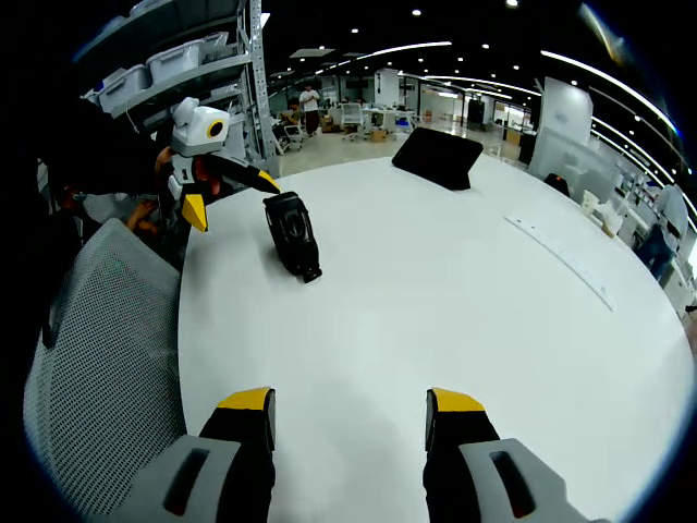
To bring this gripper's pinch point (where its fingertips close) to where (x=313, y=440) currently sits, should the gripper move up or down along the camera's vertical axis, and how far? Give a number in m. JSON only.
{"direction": "down", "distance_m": 0.063}

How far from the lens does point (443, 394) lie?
8.9 cm

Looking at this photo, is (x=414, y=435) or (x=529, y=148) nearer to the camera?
(x=414, y=435)

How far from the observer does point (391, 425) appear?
0.483 feet

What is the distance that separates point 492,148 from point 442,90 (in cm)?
239.6

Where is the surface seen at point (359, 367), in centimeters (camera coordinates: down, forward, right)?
(7.8, 18.5, 0.7)

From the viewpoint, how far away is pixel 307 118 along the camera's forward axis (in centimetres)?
416.4

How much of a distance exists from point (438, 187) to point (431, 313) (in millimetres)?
335

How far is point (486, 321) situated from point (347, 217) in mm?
261

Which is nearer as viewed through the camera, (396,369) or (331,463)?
(331,463)

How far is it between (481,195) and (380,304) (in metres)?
0.371

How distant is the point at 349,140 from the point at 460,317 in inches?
177.67

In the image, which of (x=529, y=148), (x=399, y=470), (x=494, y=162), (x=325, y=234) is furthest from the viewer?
(x=529, y=148)

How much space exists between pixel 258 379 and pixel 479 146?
58.6 cm

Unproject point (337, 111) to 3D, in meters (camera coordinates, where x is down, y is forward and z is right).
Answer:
(-3.535, 4.028, -0.323)

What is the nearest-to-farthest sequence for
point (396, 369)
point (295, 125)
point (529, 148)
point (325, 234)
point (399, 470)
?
point (399, 470)
point (396, 369)
point (325, 234)
point (529, 148)
point (295, 125)

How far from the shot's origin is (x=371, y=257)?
293 millimetres

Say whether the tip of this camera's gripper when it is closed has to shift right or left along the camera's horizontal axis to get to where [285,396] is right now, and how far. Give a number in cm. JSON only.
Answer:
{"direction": "left", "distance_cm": 6.0}

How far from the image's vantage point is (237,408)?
0.251ft

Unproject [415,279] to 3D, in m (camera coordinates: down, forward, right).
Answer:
(0.004, 0.259, 0.073)

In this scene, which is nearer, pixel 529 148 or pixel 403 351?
pixel 403 351

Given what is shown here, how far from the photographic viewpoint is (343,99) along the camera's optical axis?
4.619 m

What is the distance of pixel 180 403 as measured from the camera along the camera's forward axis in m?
0.181

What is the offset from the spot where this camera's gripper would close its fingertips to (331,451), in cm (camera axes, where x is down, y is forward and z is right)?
(6.8, 0.9, -1.9)

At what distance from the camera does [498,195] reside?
1.390 ft

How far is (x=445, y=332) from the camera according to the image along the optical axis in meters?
0.204

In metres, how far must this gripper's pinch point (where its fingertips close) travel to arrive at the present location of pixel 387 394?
0.057
